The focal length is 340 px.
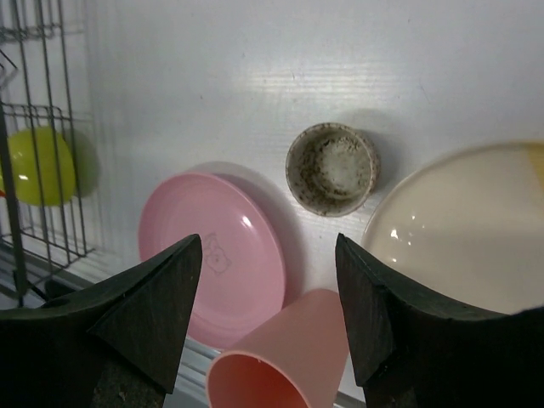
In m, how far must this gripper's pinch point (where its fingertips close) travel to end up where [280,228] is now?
0.182

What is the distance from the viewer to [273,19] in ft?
0.964

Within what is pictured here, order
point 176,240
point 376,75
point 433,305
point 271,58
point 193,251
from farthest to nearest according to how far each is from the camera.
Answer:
point 176,240, point 271,58, point 376,75, point 193,251, point 433,305

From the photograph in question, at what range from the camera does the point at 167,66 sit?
0.361m

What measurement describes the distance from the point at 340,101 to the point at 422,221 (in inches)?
4.65

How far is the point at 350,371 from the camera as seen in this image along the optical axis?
325 millimetres

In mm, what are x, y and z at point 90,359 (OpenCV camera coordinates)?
(-36, 30, 63)

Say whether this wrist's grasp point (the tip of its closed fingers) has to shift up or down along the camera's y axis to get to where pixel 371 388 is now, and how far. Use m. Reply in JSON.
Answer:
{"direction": "down", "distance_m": 0.031}

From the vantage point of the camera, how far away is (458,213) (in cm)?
24.7

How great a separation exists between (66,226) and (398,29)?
0.524 meters

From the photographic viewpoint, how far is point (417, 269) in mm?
269

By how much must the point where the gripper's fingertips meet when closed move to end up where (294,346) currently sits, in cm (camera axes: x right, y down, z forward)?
(1.6, 7.8, 7.5)

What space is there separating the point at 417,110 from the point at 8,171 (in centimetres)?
40.4

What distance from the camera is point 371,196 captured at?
0.282m

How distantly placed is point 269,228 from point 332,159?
0.086 metres

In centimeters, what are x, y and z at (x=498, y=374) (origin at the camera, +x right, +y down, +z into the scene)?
(2.8, 2.2, 4.3)

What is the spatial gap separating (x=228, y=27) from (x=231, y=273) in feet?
0.821

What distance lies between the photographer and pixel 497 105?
22.8 cm

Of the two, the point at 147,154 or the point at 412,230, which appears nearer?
the point at 412,230

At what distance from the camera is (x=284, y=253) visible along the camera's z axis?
1.099ft

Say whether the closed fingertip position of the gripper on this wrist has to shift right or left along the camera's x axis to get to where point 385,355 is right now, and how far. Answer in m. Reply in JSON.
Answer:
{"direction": "right", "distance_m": 0.030}

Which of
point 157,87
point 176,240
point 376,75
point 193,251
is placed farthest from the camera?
point 176,240

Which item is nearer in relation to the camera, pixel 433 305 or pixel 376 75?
pixel 433 305

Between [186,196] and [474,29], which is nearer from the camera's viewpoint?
[474,29]

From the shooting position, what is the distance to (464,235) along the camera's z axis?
248 millimetres

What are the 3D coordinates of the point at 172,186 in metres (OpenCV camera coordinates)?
(-0.116, -0.017, 0.368)

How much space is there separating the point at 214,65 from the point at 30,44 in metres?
0.335
